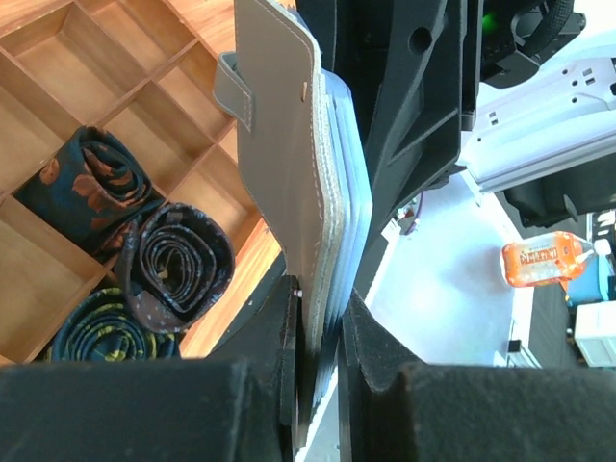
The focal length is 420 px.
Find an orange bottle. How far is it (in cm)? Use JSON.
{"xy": [546, 260], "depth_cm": 84.7}
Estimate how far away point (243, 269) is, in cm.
45.7
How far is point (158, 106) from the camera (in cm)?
40.7
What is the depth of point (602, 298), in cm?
367.4
